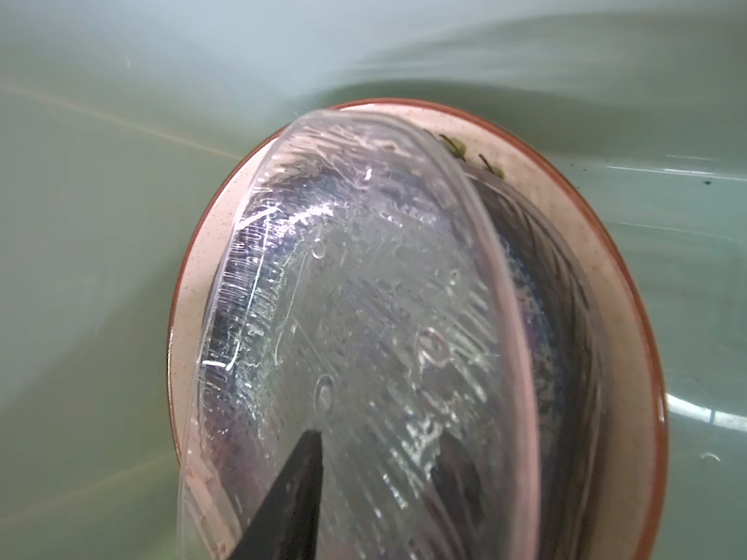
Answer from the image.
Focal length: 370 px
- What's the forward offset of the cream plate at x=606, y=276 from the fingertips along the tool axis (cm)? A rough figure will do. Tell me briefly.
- 2 centimetres forward.
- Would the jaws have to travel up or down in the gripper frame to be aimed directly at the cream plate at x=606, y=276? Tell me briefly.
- Go up.
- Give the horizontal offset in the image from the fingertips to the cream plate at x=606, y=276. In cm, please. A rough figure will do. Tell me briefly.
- Something like 6 centimetres right.
